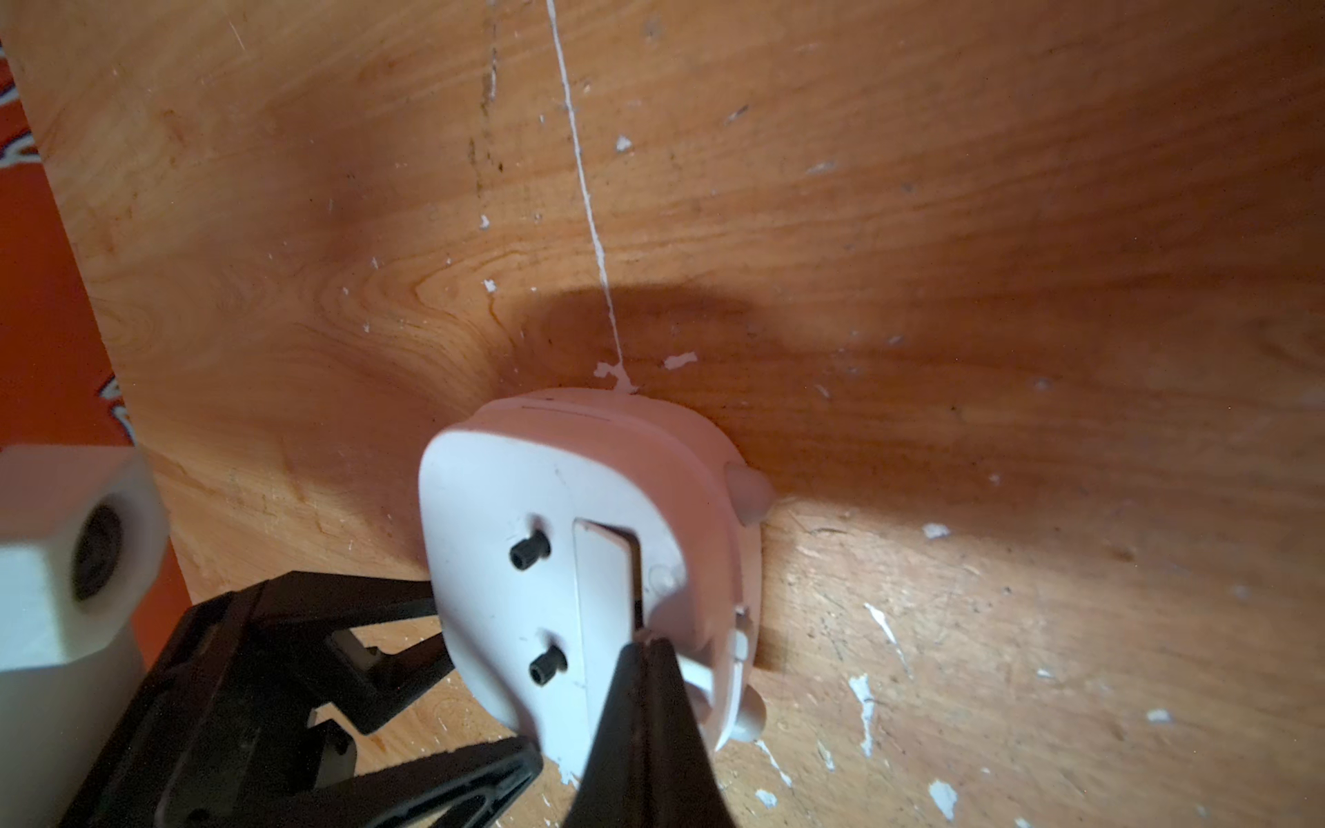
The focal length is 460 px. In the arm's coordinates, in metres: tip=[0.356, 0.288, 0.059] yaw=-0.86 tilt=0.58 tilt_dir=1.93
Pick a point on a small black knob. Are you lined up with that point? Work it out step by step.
Small black knob: at (531, 550)
Where the gripper would land: (733, 559)
Gap right in the picture ≈ -0.029 m
Gap up in the picture ≈ 0.018 m
Picture right, in the arm's axes = (cos(yaw), sin(yaw)) = (cos(-0.86), sin(-0.86)) = (0.652, -0.758)
Picture up, in the arm's axes = (-sin(yaw), cos(yaw)) = (0.758, 0.652)
Move = gap right × picture right + gap up × picture up = -0.029 × (0.652, -0.758) + 0.018 × (0.758, 0.652) = (-0.005, 0.034) m
Goal = tip + move = (0.356, 0.288) + (-0.005, 0.034) = (0.351, 0.322) m
Length of the move = √((-0.005)² + 0.034²) = 0.034 m
Lined up (within 0.02 m)? 0.034 ≥ 0.02, so no
